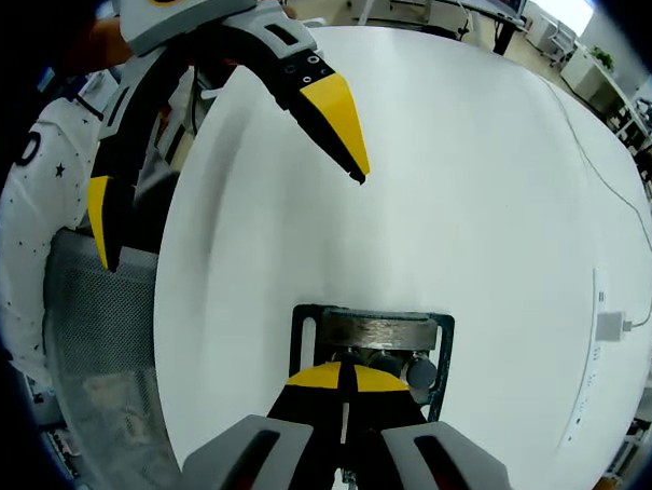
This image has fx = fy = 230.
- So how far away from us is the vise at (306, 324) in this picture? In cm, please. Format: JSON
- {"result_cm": 18.4}
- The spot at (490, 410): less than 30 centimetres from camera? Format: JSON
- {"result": true}
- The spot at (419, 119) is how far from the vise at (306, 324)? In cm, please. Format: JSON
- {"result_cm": 24.7}
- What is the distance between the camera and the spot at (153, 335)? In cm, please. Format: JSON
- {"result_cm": 21.5}
